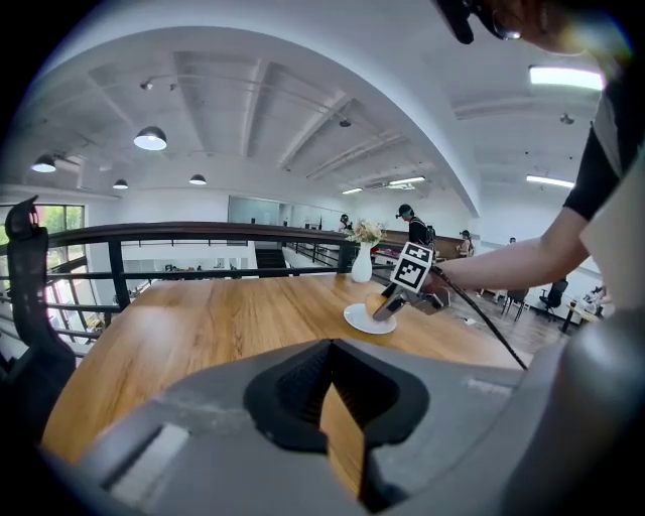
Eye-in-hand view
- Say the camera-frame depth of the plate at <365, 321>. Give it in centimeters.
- about 39.7 centimeters
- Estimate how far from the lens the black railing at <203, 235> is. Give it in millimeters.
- about 555 millimeters
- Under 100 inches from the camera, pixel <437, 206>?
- no
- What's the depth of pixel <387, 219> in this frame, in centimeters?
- about 540.4 centimeters
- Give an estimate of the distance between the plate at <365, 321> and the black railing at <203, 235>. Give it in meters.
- about 0.717 meters
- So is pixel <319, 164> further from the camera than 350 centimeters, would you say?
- yes
